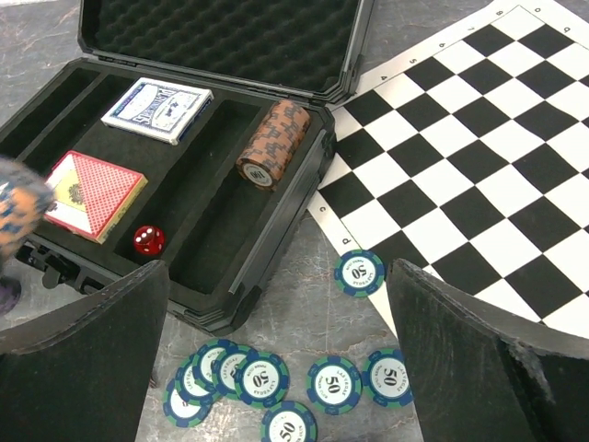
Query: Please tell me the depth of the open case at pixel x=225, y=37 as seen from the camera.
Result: About 39.8 centimetres.
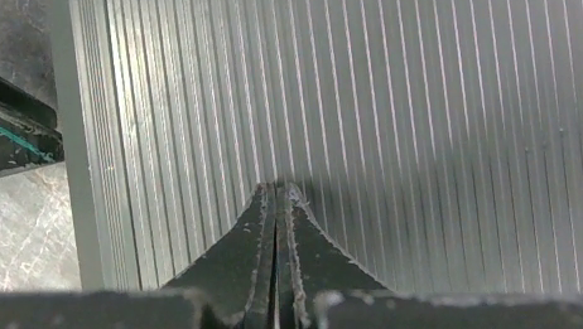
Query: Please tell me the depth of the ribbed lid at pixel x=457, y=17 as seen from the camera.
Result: About 16.2 centimetres.
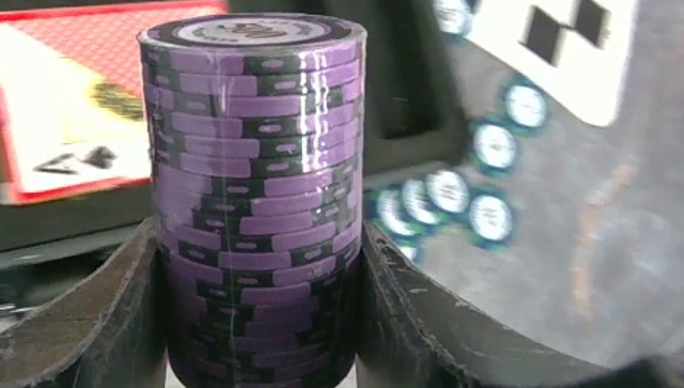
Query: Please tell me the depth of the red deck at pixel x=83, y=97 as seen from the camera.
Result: About 20.8 centimetres.
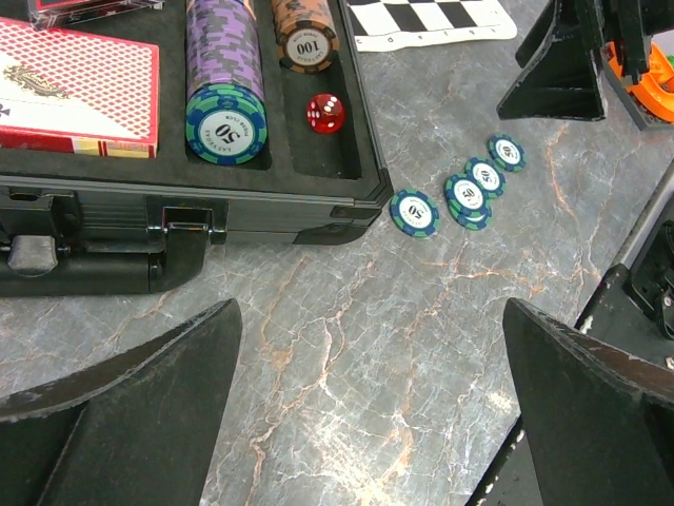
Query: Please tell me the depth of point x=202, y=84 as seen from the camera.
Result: About 22.9 centimetres.
